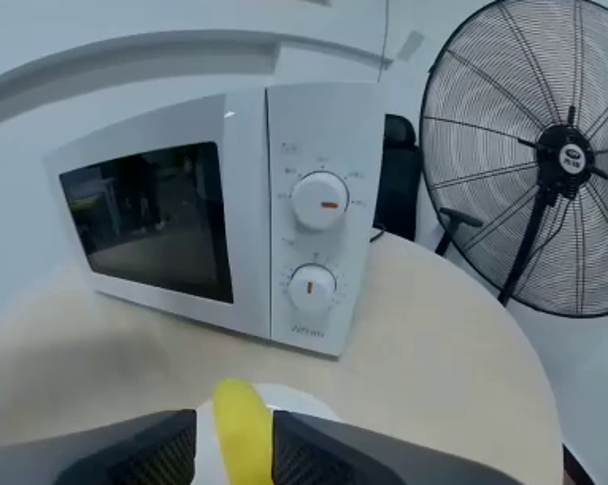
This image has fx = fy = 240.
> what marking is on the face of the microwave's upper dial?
a short red-orange bar
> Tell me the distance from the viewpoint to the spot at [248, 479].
About 10.5 centimetres
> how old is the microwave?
I can't tell the microwave's age from a photo.
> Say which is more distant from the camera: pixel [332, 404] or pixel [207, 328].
Pixel [207, 328]
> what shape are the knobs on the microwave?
The microwave knobs are round.
